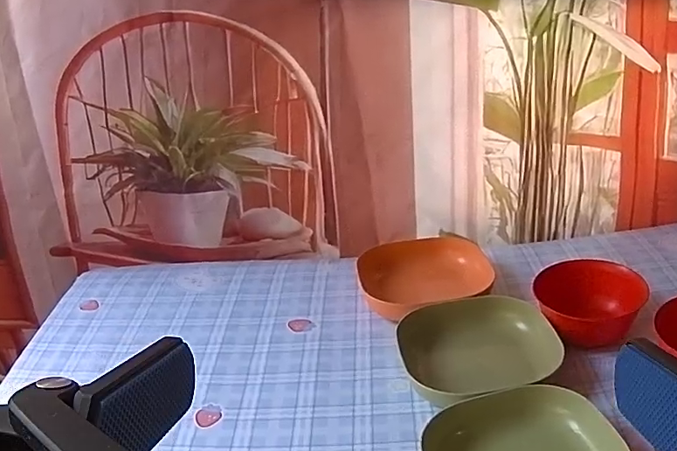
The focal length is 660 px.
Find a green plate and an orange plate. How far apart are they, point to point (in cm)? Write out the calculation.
Green plate: at (459, 350), depth: about 57.3 cm
Orange plate: at (421, 271), depth: about 71.6 cm
Gap across the image: about 6.1 cm
Depth gap = 71.6 - 57.3 = 14.3 cm
Total distance = sqrt(gap across the image^2 + depth gap^2) = sqrt(6.1^2 + 14.3^2) = 15.5 cm
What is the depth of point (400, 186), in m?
0.834
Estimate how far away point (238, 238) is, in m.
0.856
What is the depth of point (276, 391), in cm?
53.5
